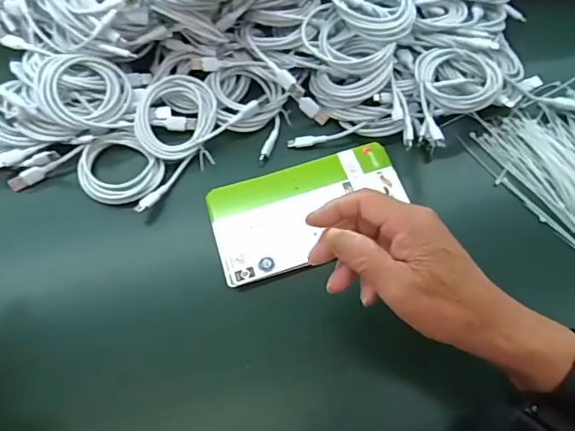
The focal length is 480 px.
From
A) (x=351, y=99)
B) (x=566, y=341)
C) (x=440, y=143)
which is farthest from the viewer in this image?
(x=351, y=99)

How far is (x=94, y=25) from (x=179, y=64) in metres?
0.092

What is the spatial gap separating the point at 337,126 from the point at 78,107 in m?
0.264

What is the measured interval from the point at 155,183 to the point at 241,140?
9.7 centimetres

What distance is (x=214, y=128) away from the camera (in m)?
0.488

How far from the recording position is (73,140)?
1.600ft

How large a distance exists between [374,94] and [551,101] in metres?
0.177

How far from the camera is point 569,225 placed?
0.438 m

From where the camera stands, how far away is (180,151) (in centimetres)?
48.3

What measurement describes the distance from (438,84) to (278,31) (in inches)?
7.01

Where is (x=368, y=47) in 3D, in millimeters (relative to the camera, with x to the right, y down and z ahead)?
(83, -172, 492)

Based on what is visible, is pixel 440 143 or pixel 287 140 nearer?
pixel 440 143

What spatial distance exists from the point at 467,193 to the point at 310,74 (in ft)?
0.674

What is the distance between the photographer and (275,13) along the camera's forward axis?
488 millimetres

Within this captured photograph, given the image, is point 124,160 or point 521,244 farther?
point 124,160

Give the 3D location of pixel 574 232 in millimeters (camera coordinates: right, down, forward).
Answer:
(259, 15, 435)

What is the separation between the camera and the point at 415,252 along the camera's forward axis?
31.5cm

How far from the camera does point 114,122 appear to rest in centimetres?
48.7

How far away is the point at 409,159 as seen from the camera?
1.704 ft

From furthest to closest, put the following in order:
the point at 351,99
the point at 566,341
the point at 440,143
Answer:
the point at 351,99 > the point at 440,143 > the point at 566,341

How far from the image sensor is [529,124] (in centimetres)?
48.2

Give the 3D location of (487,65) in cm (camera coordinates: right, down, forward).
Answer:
(19.2, -14.5, 46.3)

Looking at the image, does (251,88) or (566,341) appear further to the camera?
(251,88)
